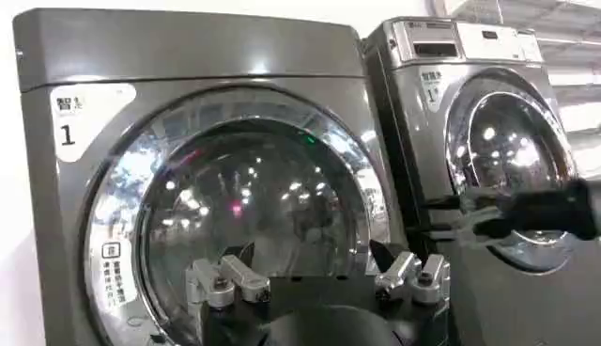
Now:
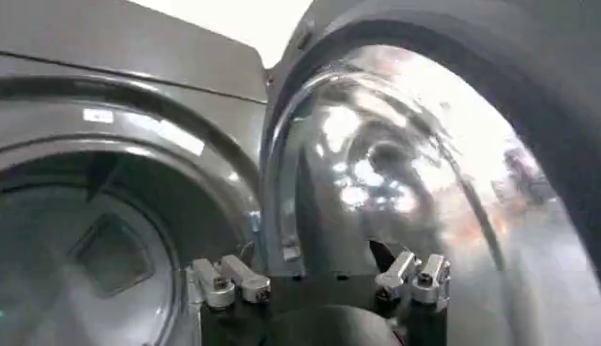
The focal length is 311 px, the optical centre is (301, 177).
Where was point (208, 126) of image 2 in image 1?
[309, 106]
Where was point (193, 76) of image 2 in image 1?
[295, 65]
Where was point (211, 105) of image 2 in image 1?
[311, 88]
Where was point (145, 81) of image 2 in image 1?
[259, 77]
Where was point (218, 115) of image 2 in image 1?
[317, 95]
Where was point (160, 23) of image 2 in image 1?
[266, 26]
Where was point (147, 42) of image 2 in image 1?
[259, 45]
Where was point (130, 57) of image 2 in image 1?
[249, 61]
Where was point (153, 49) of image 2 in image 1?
[263, 50]
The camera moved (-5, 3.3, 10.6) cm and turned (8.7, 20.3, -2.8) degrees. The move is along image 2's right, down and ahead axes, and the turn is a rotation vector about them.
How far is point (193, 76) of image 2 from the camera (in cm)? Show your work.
Match in image 1: (295, 65)
Lens distortion: small
With the camera's turn undone = (295, 65) rotated by (-8.7, -20.3, 2.8) degrees = (186, 108)
Disparity in y = 108 - 76 = 32 px
Pixels from centre = 108 - 177 = -69 px
Depth = (focal length * move down - pixels from centre * move ahead) / disparity = (311 * 3.3 - (-69) * 10.6) / 32 = (1026.3 - (-731.4)) / 32 = 1757.7 / 32 = 54.9 cm
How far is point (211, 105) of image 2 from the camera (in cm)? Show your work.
Match in image 1: (311, 88)
Lens distortion: small
With the camera's turn undone = (311, 88) rotated by (-8.7, -20.3, 2.8) degrees = (202, 132)
Disparity in y = 132 - 105 = 27 px
Pixels from centre = 132 - 177 = -45 px
Depth = (focal length * move down - pixels from centre * move ahead) / disparity = (311 * 3.3 - (-45) * 10.6) / 27 = (1026.3 - (-477)) / 27 = 1503.3 / 27 = 55.7 cm
